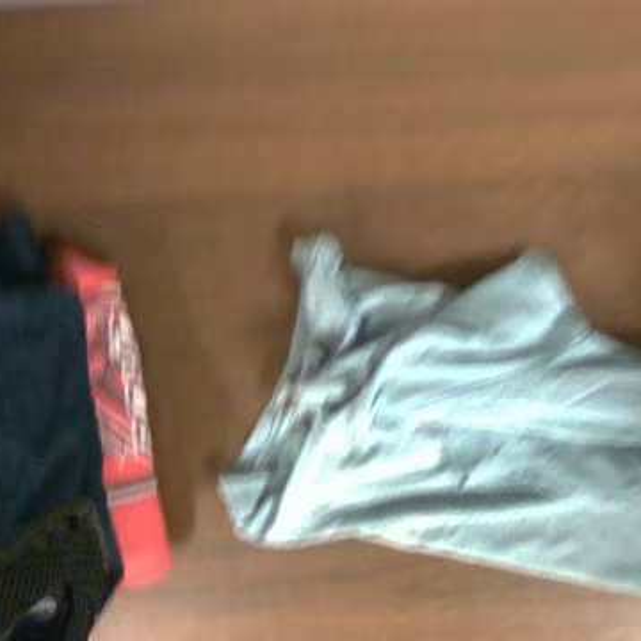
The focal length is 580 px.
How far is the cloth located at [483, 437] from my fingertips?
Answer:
about 10.8 inches
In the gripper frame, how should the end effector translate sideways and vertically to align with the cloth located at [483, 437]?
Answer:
right by 2.3 inches and down by 6.0 inches
